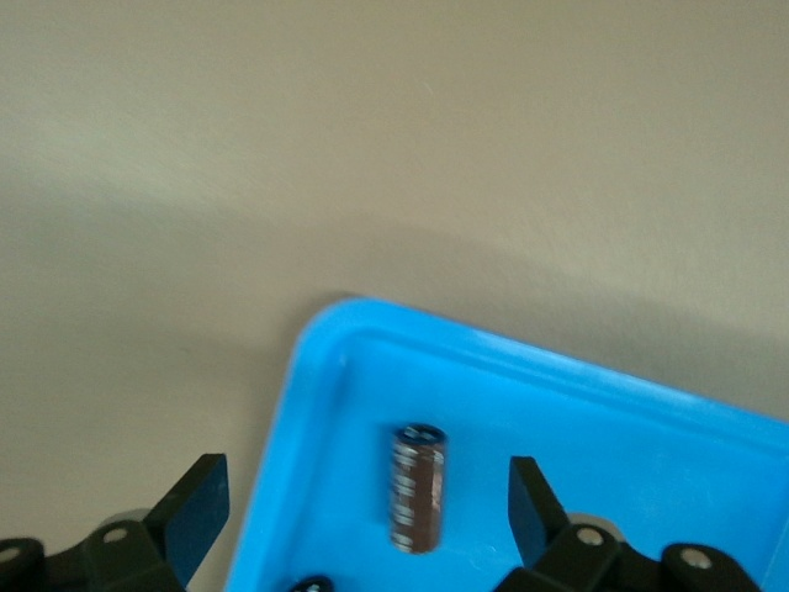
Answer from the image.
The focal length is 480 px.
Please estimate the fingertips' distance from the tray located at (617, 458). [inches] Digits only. 7.1
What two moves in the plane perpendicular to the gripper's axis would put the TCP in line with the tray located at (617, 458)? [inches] 5.4 right / 1.5 down
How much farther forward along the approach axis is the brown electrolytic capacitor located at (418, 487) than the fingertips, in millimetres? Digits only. 83
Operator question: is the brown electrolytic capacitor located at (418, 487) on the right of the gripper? yes
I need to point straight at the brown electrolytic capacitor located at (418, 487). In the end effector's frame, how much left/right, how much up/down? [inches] 0.8 right / 1.7 down
